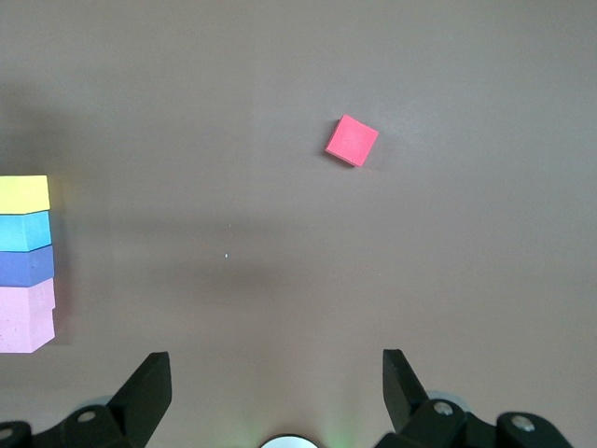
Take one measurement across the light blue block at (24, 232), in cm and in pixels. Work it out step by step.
True size ≈ 6.0 cm
Edge pixels: (23, 215), (26, 251)
Apparent size = √((26 − 23)² + (251 − 215)²) = 36 px
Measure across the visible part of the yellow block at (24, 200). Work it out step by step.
True size ≈ 5.9 cm
Edge pixels: (24, 177), (25, 213)
Apparent size = √((25 − 24)² + (213 − 177)²) = 36 px
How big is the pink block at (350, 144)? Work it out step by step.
True size ≈ 6.0 cm
Edge pixels: (343, 159), (361, 123)
Apparent size = √((361 − 343)² + (159 − 123)²) = 40 px
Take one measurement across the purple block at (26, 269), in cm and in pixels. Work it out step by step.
True size ≈ 5.6 cm
Edge pixels: (24, 252), (29, 286)
Apparent size = √((29 − 24)² + (286 − 252)²) = 34 px
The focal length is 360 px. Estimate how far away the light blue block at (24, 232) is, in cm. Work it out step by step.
Depth = focal length × true size ÷ apparent size = 360 × 6.0 ÷ 36 = 60.0 cm
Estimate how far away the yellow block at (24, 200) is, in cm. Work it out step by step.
Depth = focal length × true size ÷ apparent size = 360 × 5.9 ÷ 36 = 59.0 cm
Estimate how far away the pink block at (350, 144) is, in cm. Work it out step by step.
Depth = focal length × true size ÷ apparent size = 360 × 6.0 ÷ 40 = 54.0 cm
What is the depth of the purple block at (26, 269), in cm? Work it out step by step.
Depth = focal length × true size ÷ apparent size = 360 × 5.6 ÷ 34 = 59.3 cm
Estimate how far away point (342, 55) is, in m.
0.588
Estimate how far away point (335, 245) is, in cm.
64.1
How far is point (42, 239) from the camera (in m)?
0.624
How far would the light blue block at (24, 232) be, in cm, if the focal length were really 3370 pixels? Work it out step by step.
Depth = focal length × true size ÷ apparent size = 3370 × 6.0 ÷ 36 = 561.7 cm
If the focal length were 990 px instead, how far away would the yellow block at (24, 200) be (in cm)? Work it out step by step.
Depth = focal length × true size ÷ apparent size = 990 × 5.9 ÷ 36 = 162.2 cm
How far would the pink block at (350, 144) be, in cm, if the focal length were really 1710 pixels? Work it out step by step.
Depth = focal length × true size ÷ apparent size = 1710 × 6.0 ÷ 40 = 256.5 cm
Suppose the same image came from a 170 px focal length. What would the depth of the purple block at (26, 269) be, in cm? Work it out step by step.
Depth = focal length × true size ÷ apparent size = 170 × 5.6 ÷ 34 = 28.0 cm
